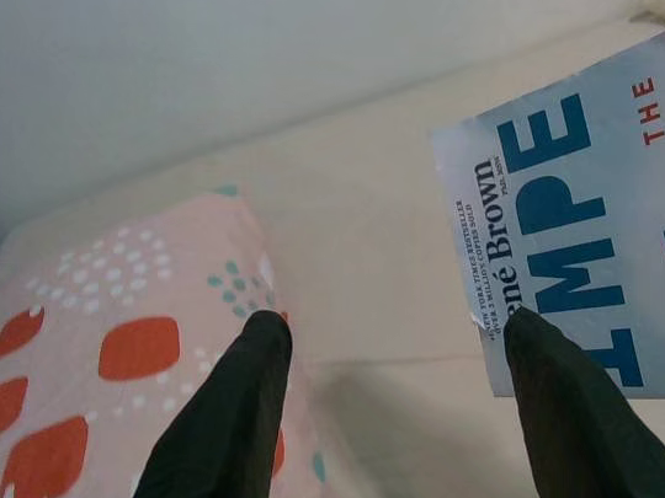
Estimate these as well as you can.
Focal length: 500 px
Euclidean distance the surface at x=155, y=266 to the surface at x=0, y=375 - 13.8 centimetres
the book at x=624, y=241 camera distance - 18.6 centimetres
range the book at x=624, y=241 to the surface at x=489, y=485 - 26.2 centimetres
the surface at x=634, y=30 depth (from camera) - 89.7 centimetres
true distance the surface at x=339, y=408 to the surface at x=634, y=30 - 90.0 centimetres
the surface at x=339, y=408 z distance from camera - 45.2 centimetres
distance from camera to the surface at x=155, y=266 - 45.1 centimetres
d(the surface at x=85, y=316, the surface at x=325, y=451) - 22.5 centimetres
